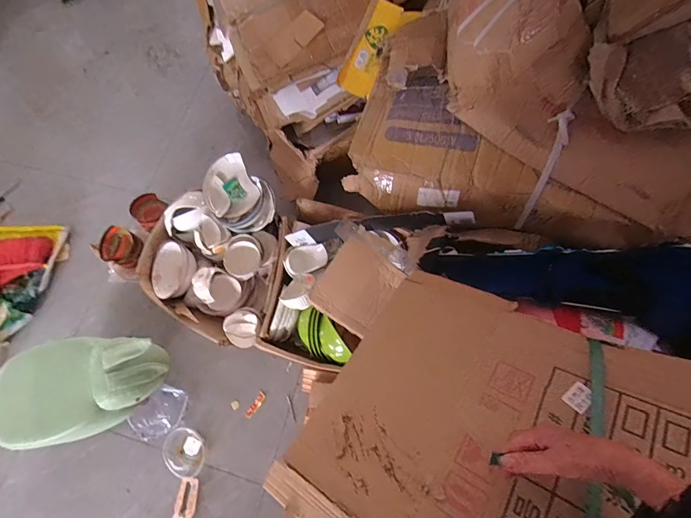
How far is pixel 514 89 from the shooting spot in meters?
0.742

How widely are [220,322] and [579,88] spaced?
1074mm

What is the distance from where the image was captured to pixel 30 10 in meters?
1.929

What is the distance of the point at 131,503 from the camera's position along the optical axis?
3.540ft

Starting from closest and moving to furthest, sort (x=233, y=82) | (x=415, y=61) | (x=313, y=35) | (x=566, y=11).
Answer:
(x=566, y=11) → (x=415, y=61) → (x=313, y=35) → (x=233, y=82)

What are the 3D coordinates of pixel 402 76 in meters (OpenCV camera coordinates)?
(0.140, -0.449, 0.865)

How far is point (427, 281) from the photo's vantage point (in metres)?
0.747

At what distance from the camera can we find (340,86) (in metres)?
1.074

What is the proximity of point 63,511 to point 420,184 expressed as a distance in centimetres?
149.6

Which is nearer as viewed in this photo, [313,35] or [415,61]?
[415,61]

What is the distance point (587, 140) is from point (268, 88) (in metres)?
0.884

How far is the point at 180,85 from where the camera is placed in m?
1.607

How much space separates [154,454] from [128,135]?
4.161 ft

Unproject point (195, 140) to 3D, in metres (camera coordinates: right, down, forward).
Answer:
(-0.631, -0.500, 1.481)

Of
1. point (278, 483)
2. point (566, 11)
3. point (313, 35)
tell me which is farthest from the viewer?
point (313, 35)

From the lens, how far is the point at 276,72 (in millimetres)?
1078

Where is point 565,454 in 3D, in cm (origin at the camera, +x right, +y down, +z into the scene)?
(23.6, 20.9, 37.7)

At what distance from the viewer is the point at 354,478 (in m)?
0.532

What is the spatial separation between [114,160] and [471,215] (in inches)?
57.37

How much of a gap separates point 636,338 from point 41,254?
6.183 ft

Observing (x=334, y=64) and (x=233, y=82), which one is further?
(x=233, y=82)

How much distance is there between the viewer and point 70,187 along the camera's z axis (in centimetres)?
145.9

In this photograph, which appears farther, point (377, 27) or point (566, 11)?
point (377, 27)
